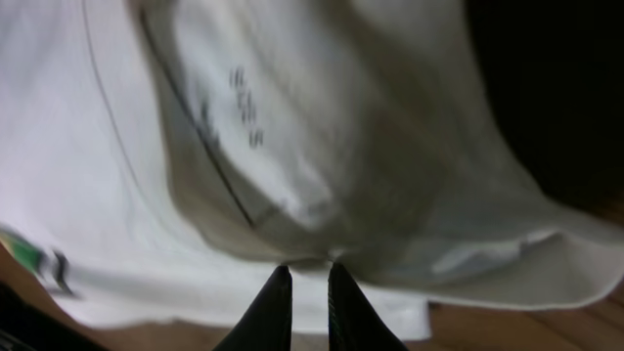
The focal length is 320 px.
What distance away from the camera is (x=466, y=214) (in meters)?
0.105

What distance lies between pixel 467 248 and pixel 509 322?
4.3cm

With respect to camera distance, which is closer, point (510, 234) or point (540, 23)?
point (540, 23)

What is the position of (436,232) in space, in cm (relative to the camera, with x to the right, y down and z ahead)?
(4.3, 2.0, 11.0)

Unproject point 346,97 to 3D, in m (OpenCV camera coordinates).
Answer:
(0.011, -0.024, 0.096)

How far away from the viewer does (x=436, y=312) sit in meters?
0.133

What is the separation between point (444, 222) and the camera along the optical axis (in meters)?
0.108

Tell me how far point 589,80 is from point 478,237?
0.180 feet

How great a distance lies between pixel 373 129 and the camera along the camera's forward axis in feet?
0.325

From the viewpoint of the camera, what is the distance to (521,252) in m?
0.109

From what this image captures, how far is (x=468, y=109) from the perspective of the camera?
95 mm

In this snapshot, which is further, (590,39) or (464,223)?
(464,223)

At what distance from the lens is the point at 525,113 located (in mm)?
95

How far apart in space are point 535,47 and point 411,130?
3.9cm

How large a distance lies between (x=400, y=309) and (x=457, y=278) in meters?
0.030

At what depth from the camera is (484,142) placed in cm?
9.8

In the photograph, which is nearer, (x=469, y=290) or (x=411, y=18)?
(x=411, y=18)

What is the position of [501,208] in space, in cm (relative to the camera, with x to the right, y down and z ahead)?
(6.1, 1.1, 10.2)

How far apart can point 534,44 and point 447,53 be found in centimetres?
2.3

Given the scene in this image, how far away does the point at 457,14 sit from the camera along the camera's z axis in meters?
0.086
